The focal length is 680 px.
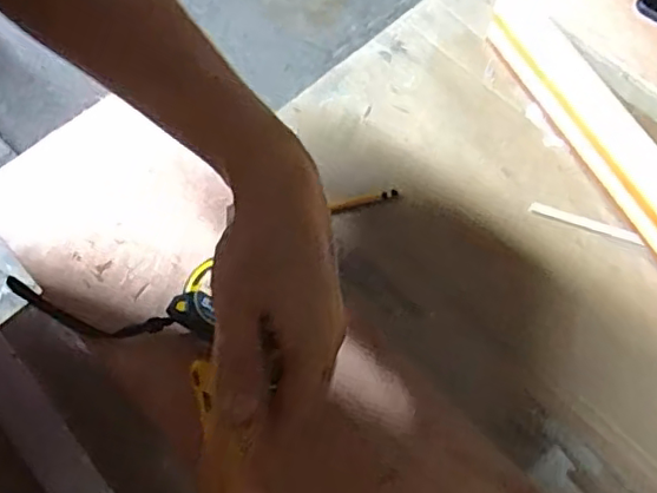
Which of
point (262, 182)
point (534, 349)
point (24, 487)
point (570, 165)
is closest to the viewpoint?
point (262, 182)

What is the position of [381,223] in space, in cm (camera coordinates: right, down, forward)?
(4.5, -2.0, 59.3)

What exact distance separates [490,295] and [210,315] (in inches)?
9.07

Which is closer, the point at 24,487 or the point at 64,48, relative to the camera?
the point at 64,48

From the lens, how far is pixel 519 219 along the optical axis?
60.5 centimetres

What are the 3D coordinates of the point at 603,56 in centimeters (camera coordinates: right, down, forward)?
(26.5, -18.5, 66.7)

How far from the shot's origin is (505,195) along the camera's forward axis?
0.613m

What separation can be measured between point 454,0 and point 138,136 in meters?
0.344

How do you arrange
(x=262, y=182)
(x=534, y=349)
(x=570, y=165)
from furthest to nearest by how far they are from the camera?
(x=570, y=165)
(x=534, y=349)
(x=262, y=182)

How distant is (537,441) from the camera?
52.1 cm

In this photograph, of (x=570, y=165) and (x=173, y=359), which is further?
(x=570, y=165)

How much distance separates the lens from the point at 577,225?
0.601 metres

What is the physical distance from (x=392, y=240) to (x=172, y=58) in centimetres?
28.8

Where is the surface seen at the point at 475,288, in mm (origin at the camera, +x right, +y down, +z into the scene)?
(122, 35, 574)

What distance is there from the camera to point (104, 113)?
2.076 feet

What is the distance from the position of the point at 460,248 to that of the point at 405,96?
0.163m

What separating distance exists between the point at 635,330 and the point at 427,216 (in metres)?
0.190

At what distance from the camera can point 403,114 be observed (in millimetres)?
645

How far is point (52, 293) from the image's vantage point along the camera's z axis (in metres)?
0.549

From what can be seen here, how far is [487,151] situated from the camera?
62.9 centimetres

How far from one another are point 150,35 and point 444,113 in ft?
1.171

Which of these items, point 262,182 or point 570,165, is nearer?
point 262,182

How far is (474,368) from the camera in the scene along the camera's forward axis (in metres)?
0.543
